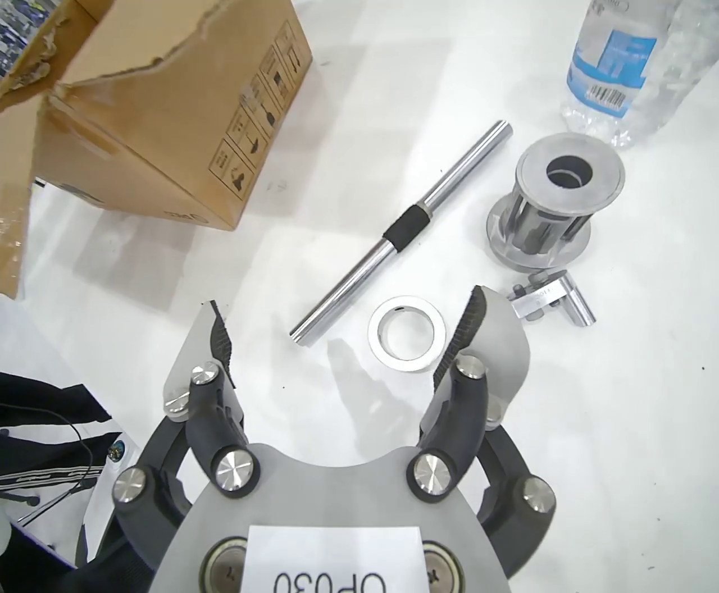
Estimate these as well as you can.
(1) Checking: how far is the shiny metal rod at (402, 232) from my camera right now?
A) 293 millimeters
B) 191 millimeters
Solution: B
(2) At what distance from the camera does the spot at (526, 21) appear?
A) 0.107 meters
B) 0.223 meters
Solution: B
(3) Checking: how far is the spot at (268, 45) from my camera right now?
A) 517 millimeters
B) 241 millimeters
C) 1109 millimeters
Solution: B
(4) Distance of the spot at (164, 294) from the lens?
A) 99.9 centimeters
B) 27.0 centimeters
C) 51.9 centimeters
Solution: B
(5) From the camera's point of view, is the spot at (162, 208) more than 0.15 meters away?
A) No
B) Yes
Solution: B
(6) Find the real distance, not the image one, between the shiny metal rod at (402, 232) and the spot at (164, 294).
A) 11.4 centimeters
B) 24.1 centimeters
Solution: B
